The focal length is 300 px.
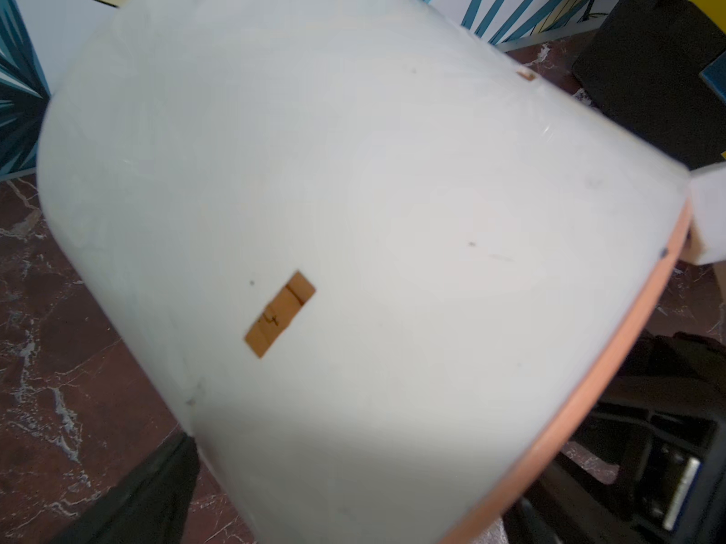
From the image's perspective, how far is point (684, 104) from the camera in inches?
14.64

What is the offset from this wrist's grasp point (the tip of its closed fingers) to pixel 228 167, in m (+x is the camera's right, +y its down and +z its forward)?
(-0.037, -0.082, 0.001)

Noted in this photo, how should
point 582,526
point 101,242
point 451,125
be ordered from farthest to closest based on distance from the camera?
point 101,242 > point 451,125 > point 582,526

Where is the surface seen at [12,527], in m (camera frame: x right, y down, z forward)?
(-0.290, 0.198, 0.232)

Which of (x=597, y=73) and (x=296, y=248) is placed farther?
(x=597, y=73)

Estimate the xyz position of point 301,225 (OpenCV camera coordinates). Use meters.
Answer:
(-0.018, -0.012, 0.085)

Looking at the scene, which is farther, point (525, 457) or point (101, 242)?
point (101, 242)

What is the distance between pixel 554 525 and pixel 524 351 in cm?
3.8

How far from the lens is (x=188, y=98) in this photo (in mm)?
105

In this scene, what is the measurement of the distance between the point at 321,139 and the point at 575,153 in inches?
2.76

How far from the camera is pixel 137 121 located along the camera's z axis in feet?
0.354

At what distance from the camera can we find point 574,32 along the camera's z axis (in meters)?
0.536

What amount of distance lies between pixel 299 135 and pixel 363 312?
5.7 cm

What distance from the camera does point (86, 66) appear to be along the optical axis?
0.380 ft

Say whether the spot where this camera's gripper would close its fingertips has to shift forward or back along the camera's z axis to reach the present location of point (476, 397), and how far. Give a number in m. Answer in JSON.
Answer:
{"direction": "back", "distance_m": 0.029}

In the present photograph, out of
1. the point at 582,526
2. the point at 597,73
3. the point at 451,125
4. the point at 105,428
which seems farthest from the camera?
the point at 597,73

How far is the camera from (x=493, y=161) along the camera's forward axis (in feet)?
0.276

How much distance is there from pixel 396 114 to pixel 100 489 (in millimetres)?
359

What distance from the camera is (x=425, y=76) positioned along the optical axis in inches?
3.84

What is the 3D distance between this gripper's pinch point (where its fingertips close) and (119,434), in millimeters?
286

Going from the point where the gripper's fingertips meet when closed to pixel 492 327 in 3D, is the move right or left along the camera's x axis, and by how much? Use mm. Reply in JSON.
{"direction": "right", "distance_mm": 35}

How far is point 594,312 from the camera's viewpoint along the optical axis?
69mm

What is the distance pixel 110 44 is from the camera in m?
0.115

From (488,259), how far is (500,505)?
48mm

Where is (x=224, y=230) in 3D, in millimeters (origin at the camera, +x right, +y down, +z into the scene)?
(-43, -12, 92)

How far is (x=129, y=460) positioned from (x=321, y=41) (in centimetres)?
33.8
